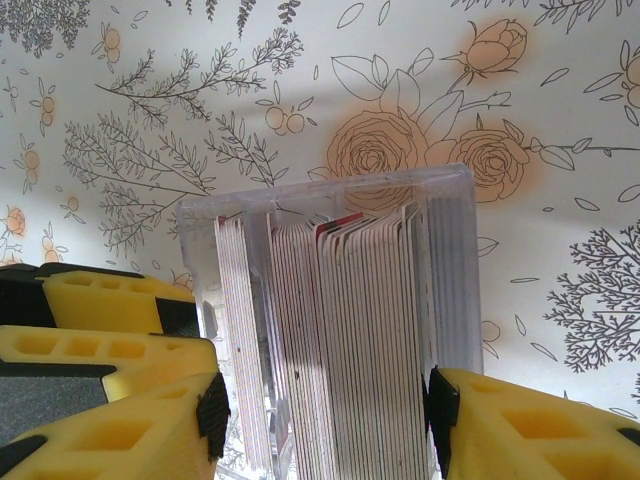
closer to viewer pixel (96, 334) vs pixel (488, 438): Pixel (488, 438)
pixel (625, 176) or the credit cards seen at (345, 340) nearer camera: The credit cards seen at (345, 340)
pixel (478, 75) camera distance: 13.6 cm
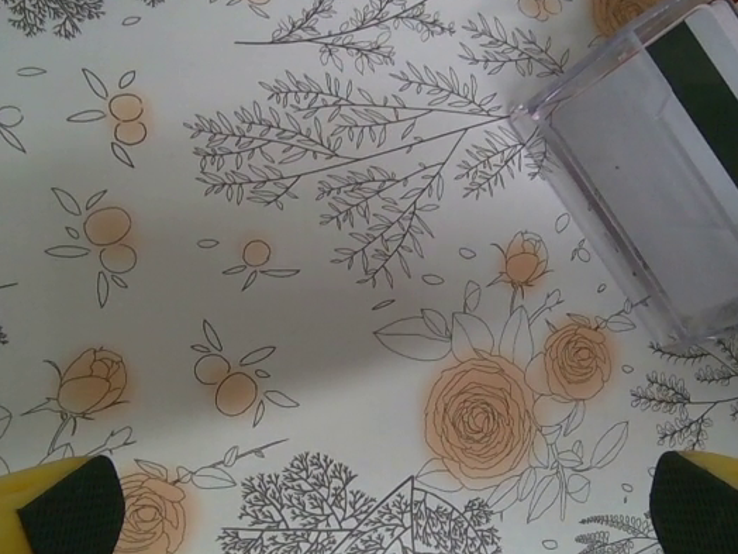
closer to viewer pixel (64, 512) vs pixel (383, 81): Pixel (64, 512)
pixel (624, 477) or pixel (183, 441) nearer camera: Pixel (183, 441)
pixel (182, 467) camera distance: 15.4 cm
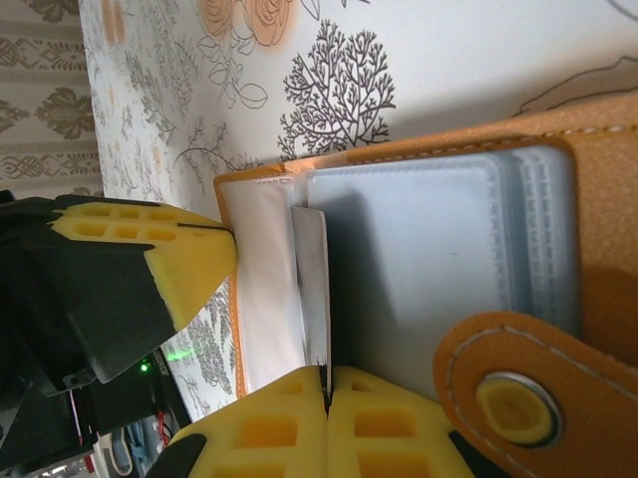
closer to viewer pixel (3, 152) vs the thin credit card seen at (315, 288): The thin credit card seen at (315, 288)
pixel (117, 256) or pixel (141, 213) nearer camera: Pixel (117, 256)
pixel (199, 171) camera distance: 19.4 cm
